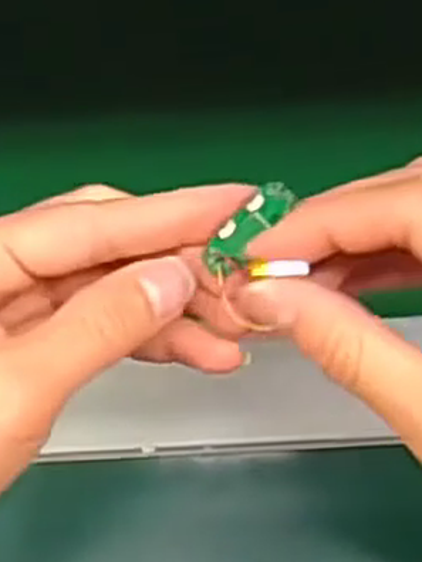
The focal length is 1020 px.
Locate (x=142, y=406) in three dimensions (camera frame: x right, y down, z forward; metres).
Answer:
(-0.028, 0.049, 0.420)

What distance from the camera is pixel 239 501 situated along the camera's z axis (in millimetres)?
390

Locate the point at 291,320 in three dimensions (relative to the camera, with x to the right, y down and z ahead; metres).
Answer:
(0.020, 0.009, 0.261)

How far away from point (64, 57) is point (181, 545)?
0.49m

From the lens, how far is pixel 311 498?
0.39 meters

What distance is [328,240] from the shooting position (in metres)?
0.26

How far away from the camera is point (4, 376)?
0.24 metres

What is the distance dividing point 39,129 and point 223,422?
1.405 feet

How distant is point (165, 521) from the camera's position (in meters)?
0.40

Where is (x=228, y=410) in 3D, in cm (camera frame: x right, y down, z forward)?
(0.6, 5.1, 42.0)

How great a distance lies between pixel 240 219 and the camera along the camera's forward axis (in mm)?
269

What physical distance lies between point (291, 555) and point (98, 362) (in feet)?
0.53

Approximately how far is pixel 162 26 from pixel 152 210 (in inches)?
27.48

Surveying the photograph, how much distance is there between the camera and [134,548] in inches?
15.69

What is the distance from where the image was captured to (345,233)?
25.3cm

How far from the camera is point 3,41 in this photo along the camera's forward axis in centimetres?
73.8
